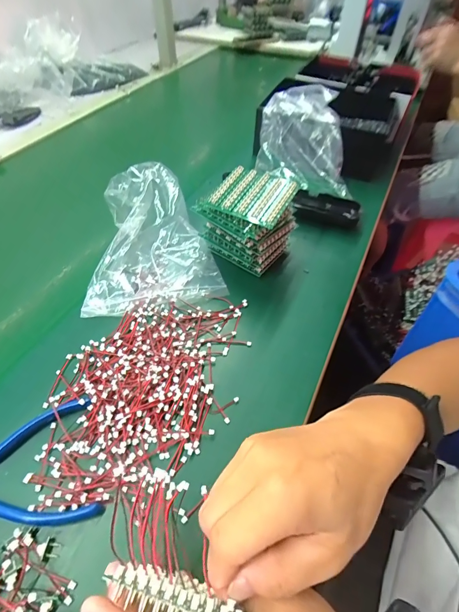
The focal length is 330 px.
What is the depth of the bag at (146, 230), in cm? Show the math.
Opposite edges: (153, 162), (153, 298)
Actual span ≈ 18.2 cm
Span in pixels = 298 - 162 = 136 px
Distance from the camera = focal length * actual span / span in pixels = 330 * 18.2 / 136 = 44.2 cm
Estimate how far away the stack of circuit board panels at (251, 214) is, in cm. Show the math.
Opposite edges: (269, 173), (221, 257)
Actual span ≈ 12.3 cm
Span in pixels = sqrt((269 - 221)^2 + (257 - 173)^2) = 97 px
Distance from the camera = focal length * actual span / span in pixels = 330 * 12.3 / 97 = 41.8 cm
